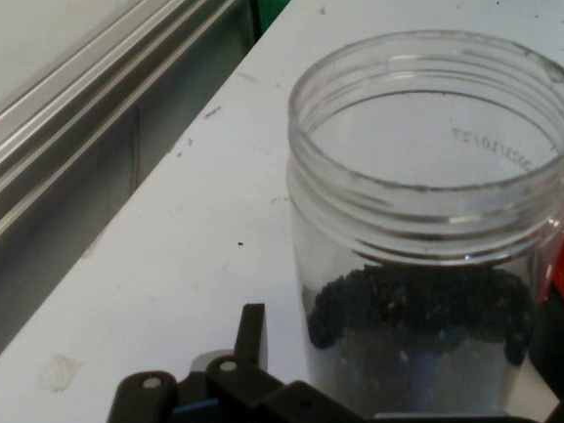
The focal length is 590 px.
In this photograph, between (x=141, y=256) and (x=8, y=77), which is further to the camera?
(x=8, y=77)

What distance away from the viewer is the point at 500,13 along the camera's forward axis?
534 millimetres

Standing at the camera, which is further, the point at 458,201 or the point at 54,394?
the point at 54,394

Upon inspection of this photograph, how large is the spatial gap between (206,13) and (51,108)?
264 mm

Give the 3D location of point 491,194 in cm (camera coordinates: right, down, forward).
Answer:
(3.9, -0.3, 11.2)

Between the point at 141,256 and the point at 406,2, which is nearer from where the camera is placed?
the point at 141,256

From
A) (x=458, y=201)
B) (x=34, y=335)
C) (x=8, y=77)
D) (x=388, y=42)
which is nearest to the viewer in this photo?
(x=458, y=201)

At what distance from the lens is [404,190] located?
0.369 ft

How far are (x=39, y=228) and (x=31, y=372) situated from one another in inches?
12.20

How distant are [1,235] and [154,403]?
40.1 cm

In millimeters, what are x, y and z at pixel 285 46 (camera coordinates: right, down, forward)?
(3, -147, 527)

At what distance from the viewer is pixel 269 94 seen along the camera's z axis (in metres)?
0.473

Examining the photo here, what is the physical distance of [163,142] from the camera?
0.783 meters

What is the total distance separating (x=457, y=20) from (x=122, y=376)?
1.378 feet

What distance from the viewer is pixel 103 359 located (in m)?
0.301

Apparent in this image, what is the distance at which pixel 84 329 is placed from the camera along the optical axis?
317 mm

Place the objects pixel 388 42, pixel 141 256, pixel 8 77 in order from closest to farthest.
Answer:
1. pixel 388 42
2. pixel 141 256
3. pixel 8 77

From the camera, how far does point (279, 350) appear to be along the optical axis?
0.294 meters

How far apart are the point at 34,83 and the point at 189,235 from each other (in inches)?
10.94

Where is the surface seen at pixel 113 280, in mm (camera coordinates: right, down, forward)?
(-96, 40, 340)

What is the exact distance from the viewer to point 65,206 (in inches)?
24.28

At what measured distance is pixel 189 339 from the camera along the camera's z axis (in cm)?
30.4

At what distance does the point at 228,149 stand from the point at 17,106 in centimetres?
21.0
